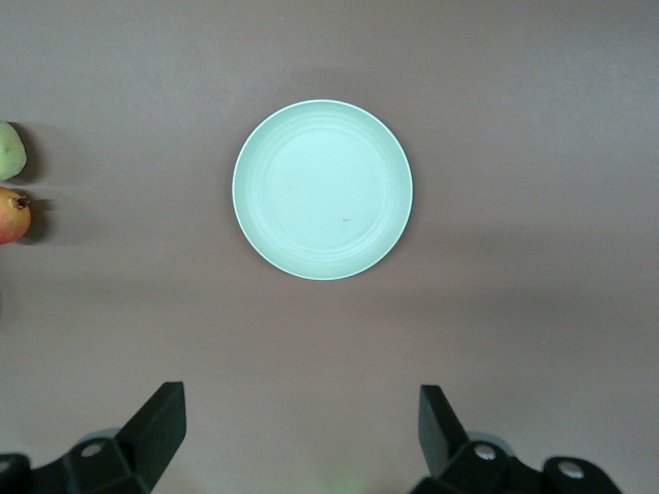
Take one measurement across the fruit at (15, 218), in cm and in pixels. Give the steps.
Real size ≈ 6.3 cm
Edges: (15, 191), (15, 240)
Size in the image = 240 - 191 = 49 px
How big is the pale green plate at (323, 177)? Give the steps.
Real size ≈ 22.6 cm
Edges: (322, 100), (322, 279)
Size in the image = 279 - 100 = 179 px
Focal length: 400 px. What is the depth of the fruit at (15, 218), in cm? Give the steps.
Depth = focal length · real size / size in the image = 400 · 6.3 / 49 = 51.4 cm
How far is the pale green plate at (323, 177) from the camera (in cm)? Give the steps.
Depth = focal length · real size / size in the image = 400 · 22.6 / 179 = 50.5 cm
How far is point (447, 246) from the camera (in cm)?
53.3
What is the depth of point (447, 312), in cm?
55.5
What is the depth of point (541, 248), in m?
0.53
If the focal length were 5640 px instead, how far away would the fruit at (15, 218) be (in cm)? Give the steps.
Depth = focal length · real size / size in the image = 5640 · 6.3 / 49 = 725.1 cm
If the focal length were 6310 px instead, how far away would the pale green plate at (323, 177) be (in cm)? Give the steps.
Depth = focal length · real size / size in the image = 6310 · 22.6 / 179 = 796.7 cm
